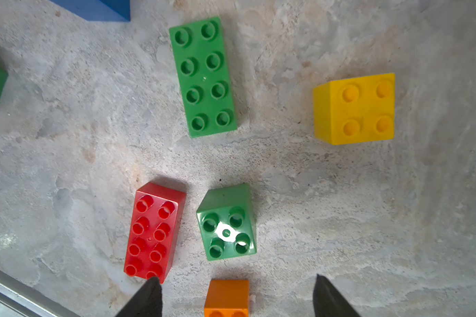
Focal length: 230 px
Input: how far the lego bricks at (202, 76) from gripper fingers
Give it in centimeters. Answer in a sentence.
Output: That's about 11.1 cm.
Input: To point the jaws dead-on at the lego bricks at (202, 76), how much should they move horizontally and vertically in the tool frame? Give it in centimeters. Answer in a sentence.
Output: The gripper should go 2.1 cm left and 6.4 cm up.
